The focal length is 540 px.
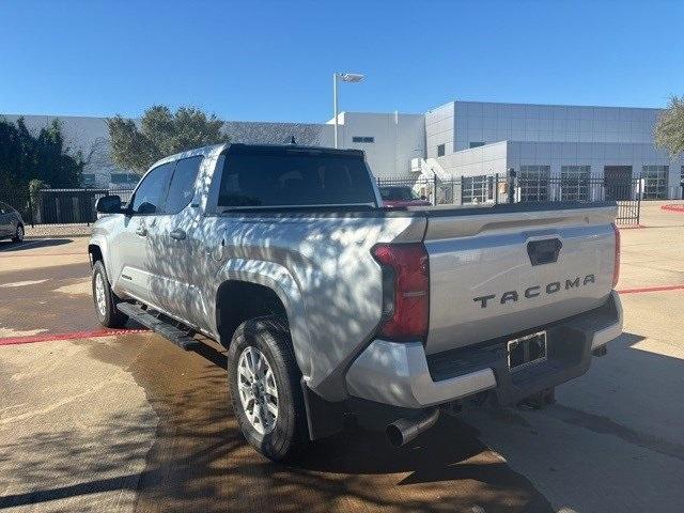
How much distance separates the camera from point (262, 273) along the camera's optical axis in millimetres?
3229

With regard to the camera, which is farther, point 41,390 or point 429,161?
point 429,161

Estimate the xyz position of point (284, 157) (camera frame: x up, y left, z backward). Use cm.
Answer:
(84, 49, -461)

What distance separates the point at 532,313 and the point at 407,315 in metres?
0.96

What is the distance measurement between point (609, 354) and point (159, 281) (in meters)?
4.33

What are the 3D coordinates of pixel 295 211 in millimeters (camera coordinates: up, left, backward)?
(375, 384, -4480)

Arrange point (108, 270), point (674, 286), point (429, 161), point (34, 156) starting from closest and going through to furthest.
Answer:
point (108, 270), point (674, 286), point (34, 156), point (429, 161)

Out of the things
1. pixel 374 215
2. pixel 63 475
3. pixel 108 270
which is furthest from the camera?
pixel 108 270

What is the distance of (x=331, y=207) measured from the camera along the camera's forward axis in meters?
4.75

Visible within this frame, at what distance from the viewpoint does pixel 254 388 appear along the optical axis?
3434 mm

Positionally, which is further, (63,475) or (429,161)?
(429,161)

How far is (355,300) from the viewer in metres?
2.62

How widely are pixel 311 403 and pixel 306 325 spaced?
1.45 ft

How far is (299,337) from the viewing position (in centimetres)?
295

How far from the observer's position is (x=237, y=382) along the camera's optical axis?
3.61 m

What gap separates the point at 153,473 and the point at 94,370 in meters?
2.32

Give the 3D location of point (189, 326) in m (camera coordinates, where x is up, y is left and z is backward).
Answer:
(-0.58, 1.26, -4.49)

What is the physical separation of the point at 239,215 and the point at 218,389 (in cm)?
177

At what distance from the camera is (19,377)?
5.05m

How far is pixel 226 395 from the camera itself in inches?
179

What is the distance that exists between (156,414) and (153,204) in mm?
2017

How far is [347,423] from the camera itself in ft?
11.2
